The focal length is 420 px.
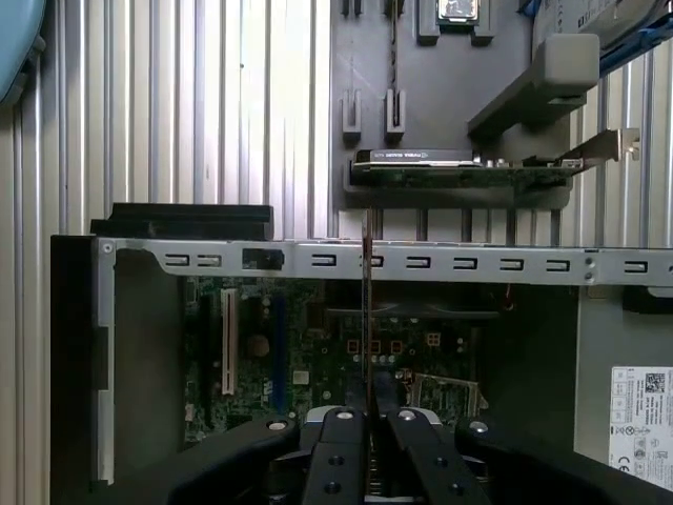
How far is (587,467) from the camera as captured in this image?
3.56 inches

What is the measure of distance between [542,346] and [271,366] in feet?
0.695

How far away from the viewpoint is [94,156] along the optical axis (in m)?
0.359

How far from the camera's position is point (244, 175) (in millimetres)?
359

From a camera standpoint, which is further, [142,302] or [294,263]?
[142,302]

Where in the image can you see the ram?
[365,316]

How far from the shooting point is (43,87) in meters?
0.357

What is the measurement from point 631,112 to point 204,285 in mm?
403

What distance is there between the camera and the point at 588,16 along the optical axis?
275 millimetres

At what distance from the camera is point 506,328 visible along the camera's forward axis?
0.995 feet

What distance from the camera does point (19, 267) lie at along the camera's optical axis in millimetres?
361

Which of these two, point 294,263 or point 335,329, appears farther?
point 335,329

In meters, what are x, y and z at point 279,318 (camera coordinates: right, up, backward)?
(-0.049, -0.052, -0.352)

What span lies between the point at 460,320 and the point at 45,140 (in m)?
0.391

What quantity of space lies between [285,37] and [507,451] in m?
0.360

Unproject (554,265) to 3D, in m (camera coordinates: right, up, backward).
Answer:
(0.103, -0.004, -0.195)

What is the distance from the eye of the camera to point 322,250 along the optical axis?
0.194 metres
